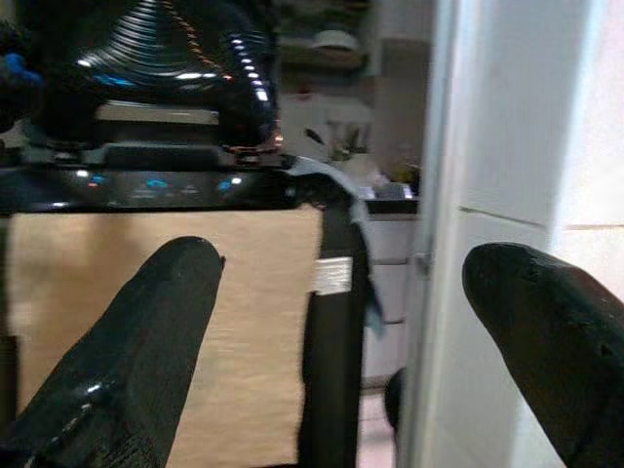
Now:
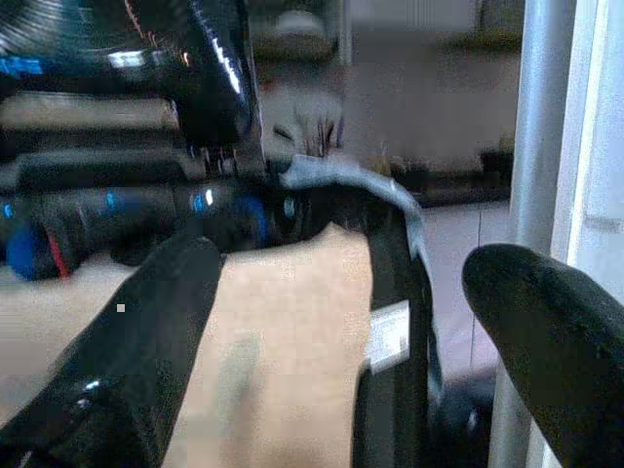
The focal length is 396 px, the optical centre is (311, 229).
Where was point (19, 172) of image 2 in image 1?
[105, 152]
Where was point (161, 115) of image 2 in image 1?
[208, 120]
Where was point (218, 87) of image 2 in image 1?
[250, 102]
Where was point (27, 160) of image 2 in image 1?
[111, 145]
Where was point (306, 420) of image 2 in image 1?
[273, 319]
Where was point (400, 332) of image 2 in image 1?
[344, 277]
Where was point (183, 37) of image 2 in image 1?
[228, 64]
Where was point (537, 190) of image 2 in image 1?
[433, 190]
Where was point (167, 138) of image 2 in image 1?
[210, 137]
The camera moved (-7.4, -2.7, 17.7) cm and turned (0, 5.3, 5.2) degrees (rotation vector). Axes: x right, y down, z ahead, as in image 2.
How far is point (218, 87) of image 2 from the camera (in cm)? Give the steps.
Match in image 1: (250, 102)
Lens distortion: small
Corrected for the turn = (250, 102) rotated by (0, -5.3, -5.2) degrees = (200, 107)
Parallax in y = 107 - 87 = 20 px
Pixels from centre = 107 - 229 = -122 px
Depth = (focal length * move down - pixels from centre * move ahead) / parallax = (396 * (-2.7) - (-122) * 17.7) / 20 = (-1069.2 - (-2159.4)) / 20 = 1090.2 / 20 = 54.5 cm
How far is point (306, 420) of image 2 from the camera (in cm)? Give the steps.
Match in image 1: (273, 319)
Lens distortion: small
Corrected for the turn = (273, 319) rotated by (0, -5.3, -5.2) degrees = (244, 325)
Parallax in y = 325 - 420 = -95 px
Pixels from centre = 325 - 229 = 96 px
Depth = (focal length * move down - pixels from centre * move ahead) / parallax = (396 * (-2.7) - 96 * 17.7) / (-95) = (-1069.2 - 1699.2) / (-95) = -2768.4 / (-95) = 29.1 cm
